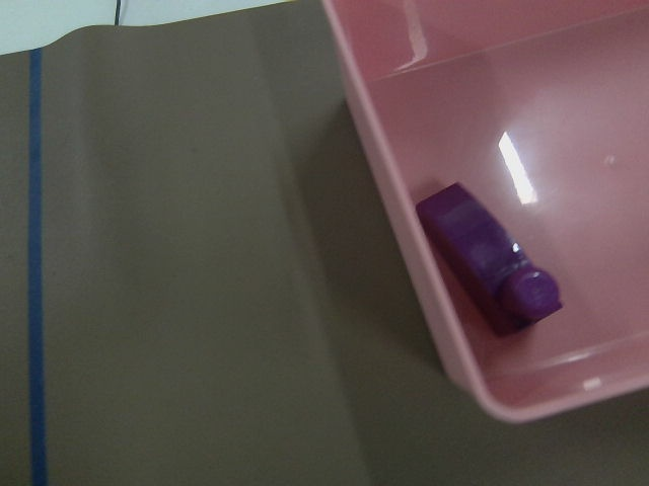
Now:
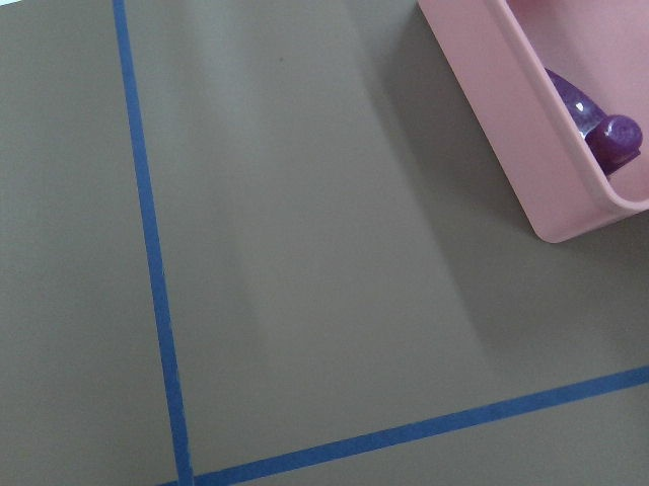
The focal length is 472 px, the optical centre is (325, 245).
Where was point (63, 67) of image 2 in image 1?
out of view
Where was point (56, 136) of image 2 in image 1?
out of view
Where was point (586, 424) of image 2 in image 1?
out of view
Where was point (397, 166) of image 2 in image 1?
[304, 287]
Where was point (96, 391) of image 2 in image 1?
out of view
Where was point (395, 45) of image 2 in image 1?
[318, 146]
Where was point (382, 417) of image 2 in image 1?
out of view
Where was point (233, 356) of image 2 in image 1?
out of view
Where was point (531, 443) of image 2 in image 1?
out of view
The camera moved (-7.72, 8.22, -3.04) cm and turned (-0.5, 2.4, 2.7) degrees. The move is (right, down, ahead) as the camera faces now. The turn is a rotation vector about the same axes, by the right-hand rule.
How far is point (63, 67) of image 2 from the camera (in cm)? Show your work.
Match in image 1: out of view, so can't triangulate
Depth by eye ≈ 37.6 cm
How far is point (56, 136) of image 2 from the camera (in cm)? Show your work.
Match in image 1: out of view, so can't triangulate
Depth by eye ≈ 36.0 cm
